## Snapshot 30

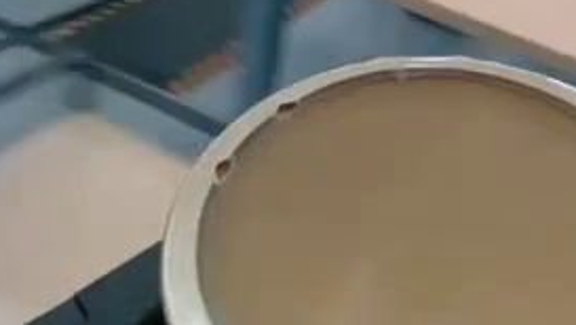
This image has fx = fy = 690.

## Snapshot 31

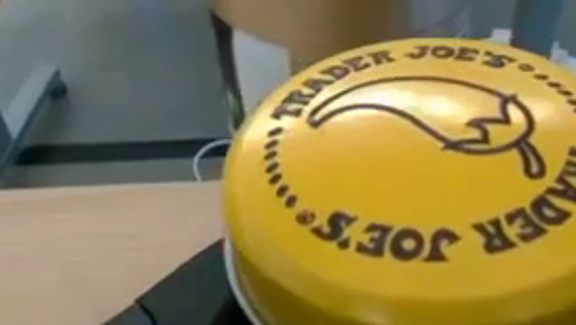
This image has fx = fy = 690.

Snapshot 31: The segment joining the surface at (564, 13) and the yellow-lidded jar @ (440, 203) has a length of 218.2 cm.
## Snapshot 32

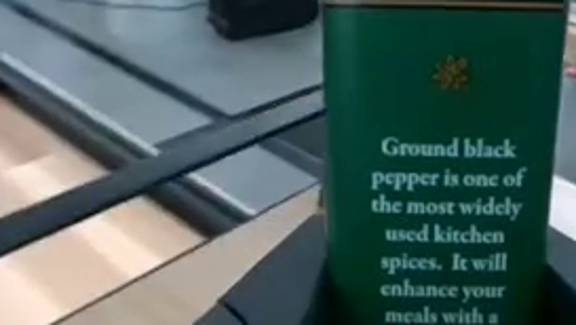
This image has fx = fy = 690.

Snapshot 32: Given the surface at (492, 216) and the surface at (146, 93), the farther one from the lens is the surface at (146, 93).
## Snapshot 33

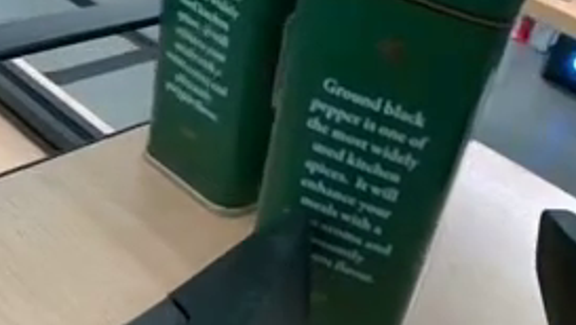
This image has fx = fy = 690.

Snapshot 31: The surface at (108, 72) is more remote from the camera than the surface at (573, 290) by 190.3 cm.
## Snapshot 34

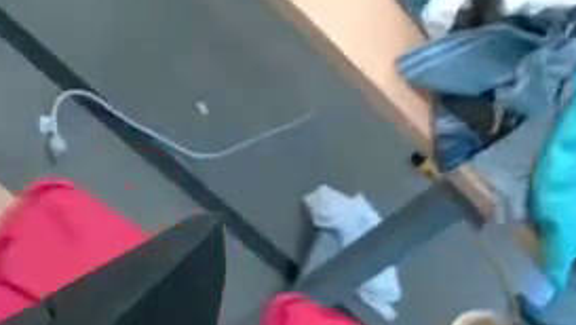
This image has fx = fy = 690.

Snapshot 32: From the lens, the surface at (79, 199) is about 16.2 cm away.
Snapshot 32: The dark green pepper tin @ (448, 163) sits 7.7 cm from the camera.
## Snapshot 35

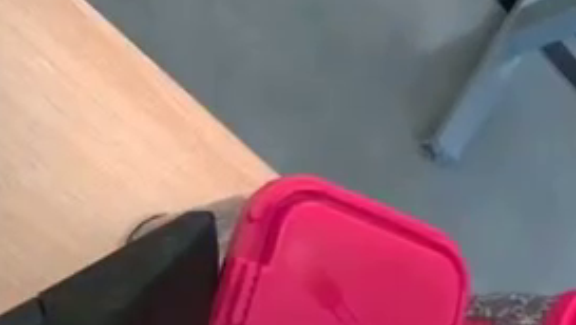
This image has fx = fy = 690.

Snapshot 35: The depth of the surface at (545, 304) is 15.0 cm.
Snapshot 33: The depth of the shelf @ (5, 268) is 13.3 cm.
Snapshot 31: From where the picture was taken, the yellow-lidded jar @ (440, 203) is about 7.2 cm away.
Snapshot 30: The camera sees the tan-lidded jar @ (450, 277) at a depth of 8.2 cm.
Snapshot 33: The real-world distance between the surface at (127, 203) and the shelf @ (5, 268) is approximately 2.9 cm.
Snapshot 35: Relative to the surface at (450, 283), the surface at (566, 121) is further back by 150.6 cm.
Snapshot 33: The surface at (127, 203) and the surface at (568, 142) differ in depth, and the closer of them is the surface at (127, 203).
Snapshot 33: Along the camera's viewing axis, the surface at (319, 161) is 11.3 cm out.
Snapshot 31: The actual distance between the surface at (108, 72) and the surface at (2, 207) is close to 180.0 cm.
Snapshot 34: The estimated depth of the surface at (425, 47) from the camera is 99.8 cm.
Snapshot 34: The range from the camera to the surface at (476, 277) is 243.2 cm.
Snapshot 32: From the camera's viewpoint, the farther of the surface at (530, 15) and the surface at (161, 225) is the surface at (161, 225).
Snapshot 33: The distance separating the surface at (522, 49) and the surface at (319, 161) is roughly 276.3 cm.
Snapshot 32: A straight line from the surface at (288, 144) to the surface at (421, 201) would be 203.4 cm long.
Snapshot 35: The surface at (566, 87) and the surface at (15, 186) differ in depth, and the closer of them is the surface at (15, 186).
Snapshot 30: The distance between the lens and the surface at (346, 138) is 8.8 cm.
